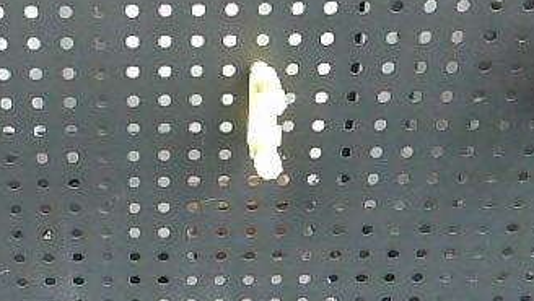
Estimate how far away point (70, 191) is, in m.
0.42
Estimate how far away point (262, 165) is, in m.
0.37
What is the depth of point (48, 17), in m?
0.38
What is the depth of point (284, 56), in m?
0.39
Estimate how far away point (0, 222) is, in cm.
43.0
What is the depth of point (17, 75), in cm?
39.1
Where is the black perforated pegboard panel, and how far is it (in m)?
(7, 127), 0.404 m
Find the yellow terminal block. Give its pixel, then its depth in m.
(264, 132), 0.367 m
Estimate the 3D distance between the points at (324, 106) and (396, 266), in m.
0.11
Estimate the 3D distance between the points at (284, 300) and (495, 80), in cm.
16.3
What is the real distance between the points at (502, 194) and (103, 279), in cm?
22.3
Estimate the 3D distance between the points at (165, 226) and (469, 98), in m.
0.17
